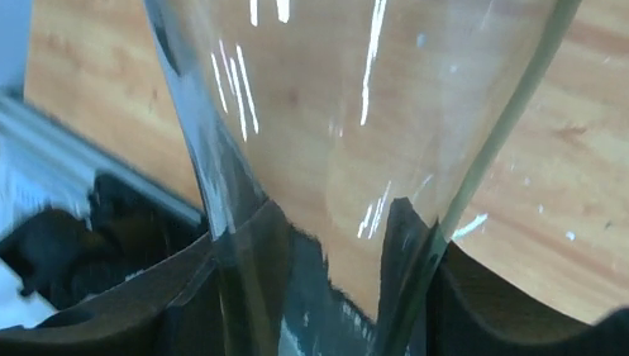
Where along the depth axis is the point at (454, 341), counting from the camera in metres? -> 0.081 meters from the camera.
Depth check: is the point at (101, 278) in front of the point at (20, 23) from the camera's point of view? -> yes
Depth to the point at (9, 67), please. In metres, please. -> About 0.709 meters from the camera.
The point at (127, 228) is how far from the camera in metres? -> The point at (127, 228) sits about 0.536 meters away.
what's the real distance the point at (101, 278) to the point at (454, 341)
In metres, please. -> 0.461 meters or so.
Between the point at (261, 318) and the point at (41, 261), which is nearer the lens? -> That would be the point at (261, 318).
